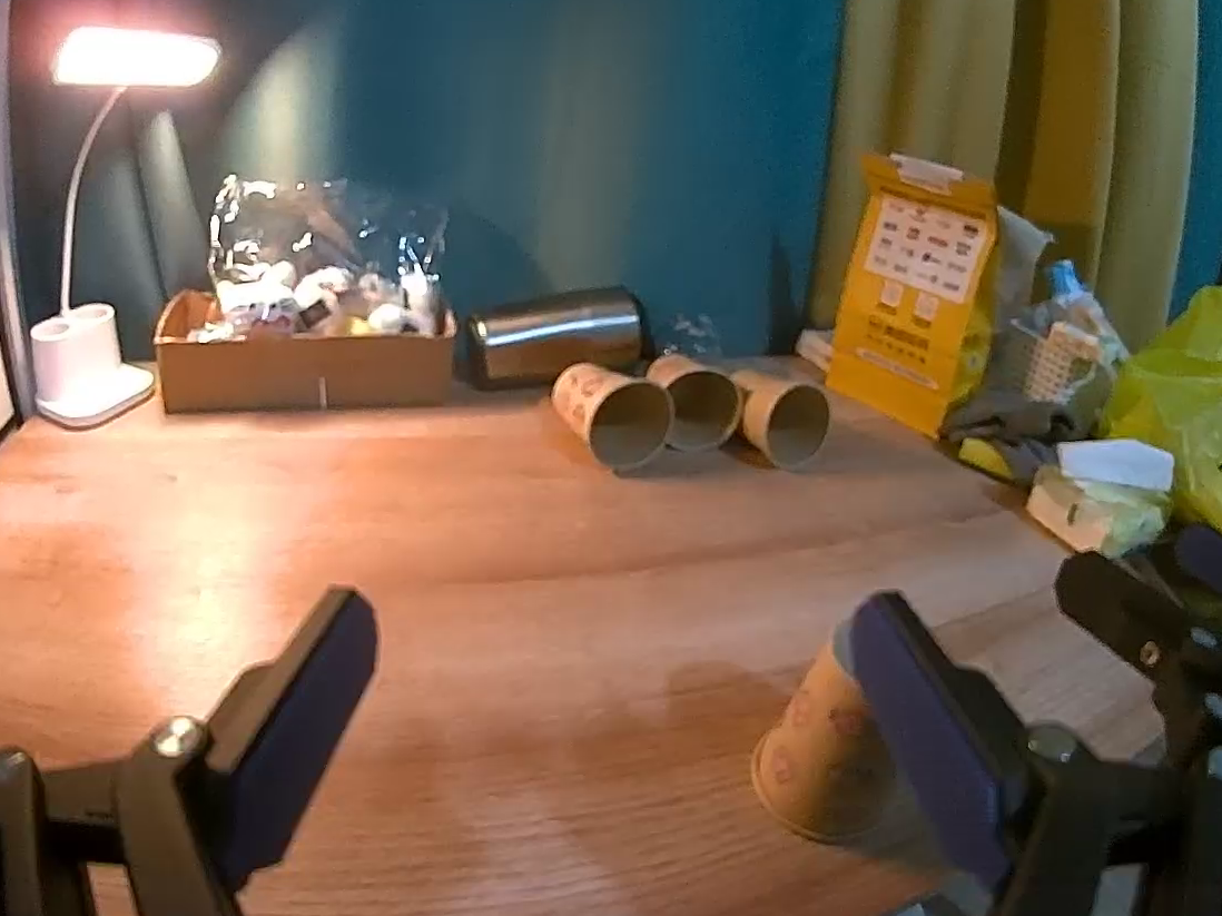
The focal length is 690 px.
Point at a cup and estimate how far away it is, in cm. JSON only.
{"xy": [708, 401], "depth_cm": 57.9}
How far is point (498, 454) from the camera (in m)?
0.519
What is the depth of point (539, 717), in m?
0.298
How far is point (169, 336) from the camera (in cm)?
50.5
